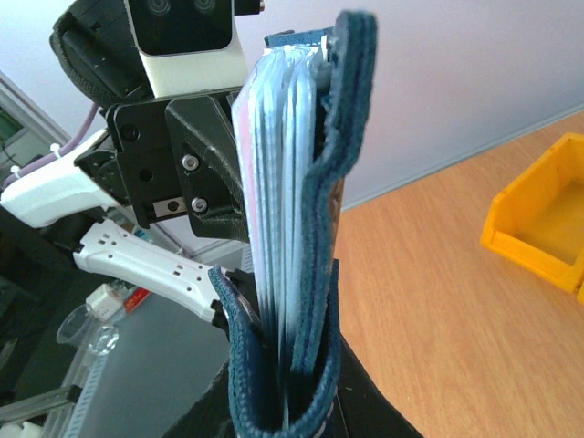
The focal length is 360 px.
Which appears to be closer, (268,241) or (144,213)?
(268,241)

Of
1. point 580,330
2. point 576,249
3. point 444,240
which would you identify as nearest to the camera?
point 580,330

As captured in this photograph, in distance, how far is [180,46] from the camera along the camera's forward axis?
153mm

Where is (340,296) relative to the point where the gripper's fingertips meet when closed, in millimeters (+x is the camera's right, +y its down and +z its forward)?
(82, 94, 479)

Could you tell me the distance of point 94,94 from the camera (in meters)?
0.224

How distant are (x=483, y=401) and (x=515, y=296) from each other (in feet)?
0.443

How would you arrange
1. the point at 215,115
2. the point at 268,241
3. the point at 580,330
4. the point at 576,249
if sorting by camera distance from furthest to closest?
the point at 576,249, the point at 580,330, the point at 215,115, the point at 268,241

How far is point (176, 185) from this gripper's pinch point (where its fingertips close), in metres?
0.115

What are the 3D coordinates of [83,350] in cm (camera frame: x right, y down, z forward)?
(-46.0, 30.1, 79.4)

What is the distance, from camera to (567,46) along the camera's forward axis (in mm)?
583

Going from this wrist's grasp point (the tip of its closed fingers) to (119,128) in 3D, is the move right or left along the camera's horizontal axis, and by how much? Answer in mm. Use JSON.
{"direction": "left", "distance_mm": 76}

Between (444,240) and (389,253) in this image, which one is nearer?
(444,240)

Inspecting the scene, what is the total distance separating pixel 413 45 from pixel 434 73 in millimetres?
64

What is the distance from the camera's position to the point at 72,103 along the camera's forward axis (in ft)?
2.061

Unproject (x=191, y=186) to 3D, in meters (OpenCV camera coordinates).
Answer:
(-0.045, -0.014, 0.164)

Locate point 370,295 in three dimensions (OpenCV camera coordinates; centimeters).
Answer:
(12.3, 12.0, 54.7)

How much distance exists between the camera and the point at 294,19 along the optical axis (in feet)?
1.789

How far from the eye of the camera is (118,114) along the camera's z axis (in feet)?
0.506

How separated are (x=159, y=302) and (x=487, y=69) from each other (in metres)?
0.797

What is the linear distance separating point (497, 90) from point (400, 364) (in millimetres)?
498

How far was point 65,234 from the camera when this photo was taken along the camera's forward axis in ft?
1.439

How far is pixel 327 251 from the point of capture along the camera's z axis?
61 millimetres

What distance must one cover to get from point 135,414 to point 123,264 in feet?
1.078

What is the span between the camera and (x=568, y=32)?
22.39 inches

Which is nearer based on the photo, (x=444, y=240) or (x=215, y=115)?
(x=215, y=115)

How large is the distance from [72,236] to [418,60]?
1.902ft

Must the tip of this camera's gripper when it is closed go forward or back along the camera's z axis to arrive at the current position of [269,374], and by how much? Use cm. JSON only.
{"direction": "back", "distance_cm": 2.6}
